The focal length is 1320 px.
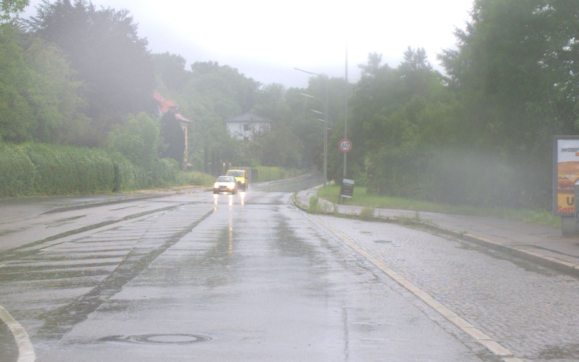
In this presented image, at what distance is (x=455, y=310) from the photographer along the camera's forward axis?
49.5 ft

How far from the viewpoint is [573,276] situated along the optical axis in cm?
2123

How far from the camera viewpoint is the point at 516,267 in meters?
23.1

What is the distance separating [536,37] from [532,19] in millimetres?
1237

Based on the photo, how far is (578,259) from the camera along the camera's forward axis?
23363mm

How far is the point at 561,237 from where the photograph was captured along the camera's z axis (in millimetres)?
30288

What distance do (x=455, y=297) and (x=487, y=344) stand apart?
4.57m

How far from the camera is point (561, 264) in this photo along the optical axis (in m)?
23.4

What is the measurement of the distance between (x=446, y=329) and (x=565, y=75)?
3168 cm

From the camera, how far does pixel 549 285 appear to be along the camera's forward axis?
63.6 ft

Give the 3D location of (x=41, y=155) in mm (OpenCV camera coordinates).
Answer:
(-11932, -1211, 63450)

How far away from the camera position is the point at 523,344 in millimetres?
12427

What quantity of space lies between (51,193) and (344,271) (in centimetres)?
1472

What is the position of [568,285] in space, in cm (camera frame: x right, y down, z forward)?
(408, 152, 1944)

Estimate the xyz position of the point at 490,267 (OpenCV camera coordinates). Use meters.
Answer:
(3.47, 1.48, 22.89)

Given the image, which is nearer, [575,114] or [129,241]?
[129,241]

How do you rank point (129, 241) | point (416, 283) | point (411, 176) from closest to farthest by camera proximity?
1. point (416, 283)
2. point (129, 241)
3. point (411, 176)

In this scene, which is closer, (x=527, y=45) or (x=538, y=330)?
(x=538, y=330)

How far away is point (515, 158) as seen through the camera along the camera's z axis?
58.2m

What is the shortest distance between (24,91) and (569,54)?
30.4 m

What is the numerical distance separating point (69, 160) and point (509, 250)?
139ft

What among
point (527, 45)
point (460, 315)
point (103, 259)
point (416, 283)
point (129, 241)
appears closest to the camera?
point (460, 315)

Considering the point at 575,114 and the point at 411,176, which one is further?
the point at 411,176
